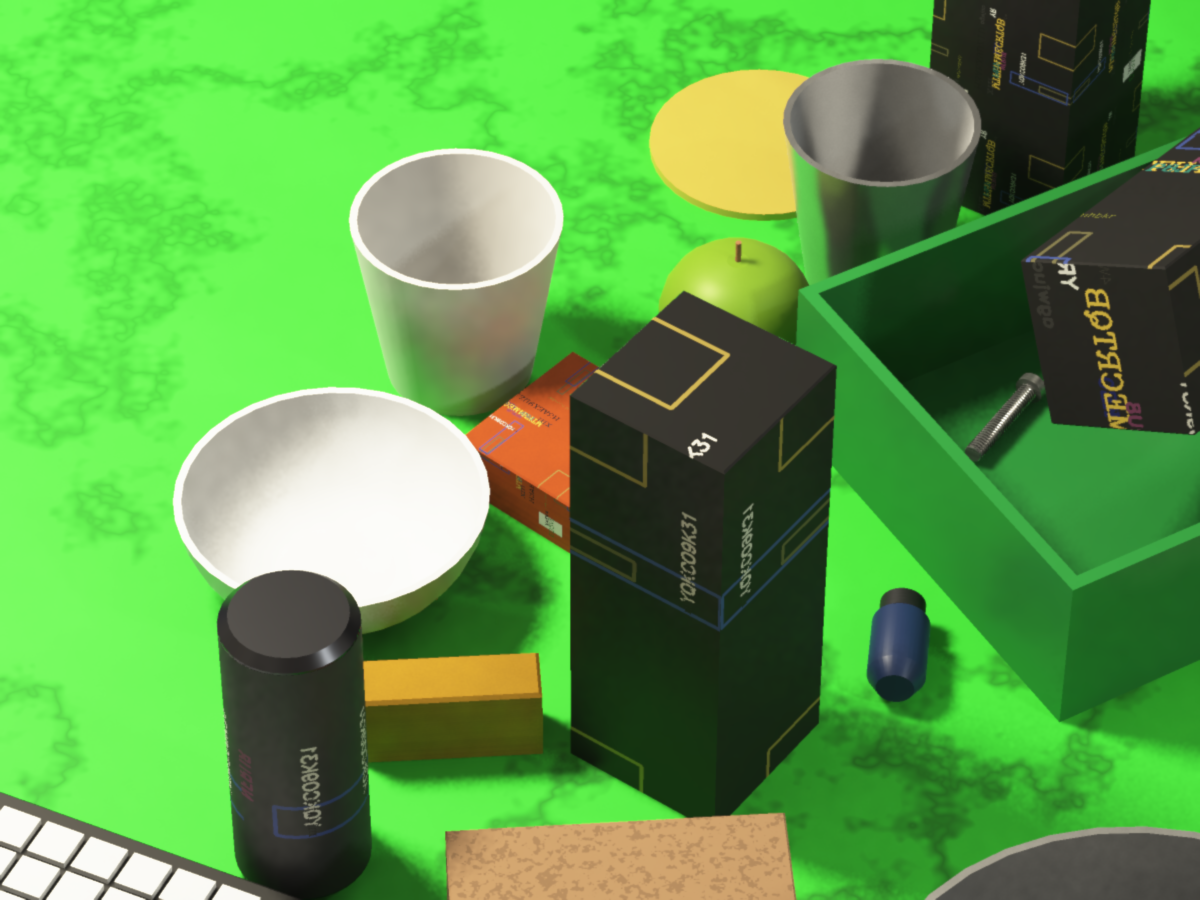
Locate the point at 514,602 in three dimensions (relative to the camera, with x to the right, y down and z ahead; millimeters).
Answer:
(-35, 62, 1918)

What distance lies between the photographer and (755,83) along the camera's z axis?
7.052ft

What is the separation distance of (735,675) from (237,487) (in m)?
0.263

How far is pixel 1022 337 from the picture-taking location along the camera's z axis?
2.028m

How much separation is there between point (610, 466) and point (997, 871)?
8.17 inches

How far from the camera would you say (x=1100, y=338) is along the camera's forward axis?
6.125 ft

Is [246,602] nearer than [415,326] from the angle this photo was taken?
Yes

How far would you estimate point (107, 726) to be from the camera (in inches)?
73.54

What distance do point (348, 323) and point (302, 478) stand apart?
112 mm

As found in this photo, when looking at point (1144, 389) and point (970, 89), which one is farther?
point (970, 89)

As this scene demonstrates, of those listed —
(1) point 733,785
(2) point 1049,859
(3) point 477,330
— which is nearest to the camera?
(2) point 1049,859

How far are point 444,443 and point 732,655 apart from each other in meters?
0.213

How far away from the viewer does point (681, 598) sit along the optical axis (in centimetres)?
175.2

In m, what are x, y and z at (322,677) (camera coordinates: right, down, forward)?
(-0.101, 0.083, 1.717)

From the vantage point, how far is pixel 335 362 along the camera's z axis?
6.629 ft

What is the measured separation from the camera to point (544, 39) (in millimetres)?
2179

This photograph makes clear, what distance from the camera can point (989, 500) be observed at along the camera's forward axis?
185.5cm
